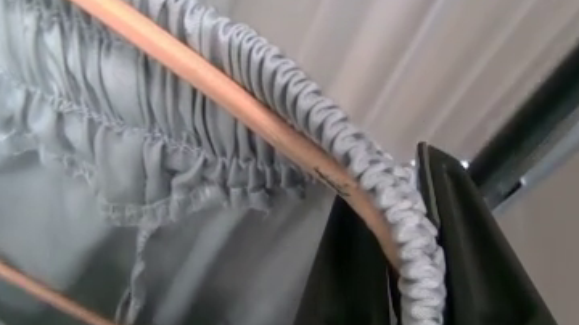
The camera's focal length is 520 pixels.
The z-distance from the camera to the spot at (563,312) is 130 centimetres.
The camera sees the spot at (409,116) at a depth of 138 centimetres.
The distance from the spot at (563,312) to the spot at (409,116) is 67 centimetres.
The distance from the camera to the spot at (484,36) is 119 centimetres.
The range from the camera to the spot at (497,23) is 116 centimetres.
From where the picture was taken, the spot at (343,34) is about 114 centimetres away.
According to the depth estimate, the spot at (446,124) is 144 centimetres from the camera.
